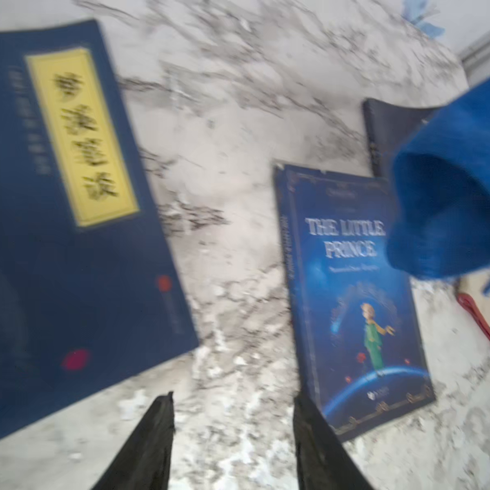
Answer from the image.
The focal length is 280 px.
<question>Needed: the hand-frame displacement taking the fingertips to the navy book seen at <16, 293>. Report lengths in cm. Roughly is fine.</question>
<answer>Left by 10 cm, up by 1 cm, forward by 5 cm</answer>
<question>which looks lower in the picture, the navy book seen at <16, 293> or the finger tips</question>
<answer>The finger tips</answer>
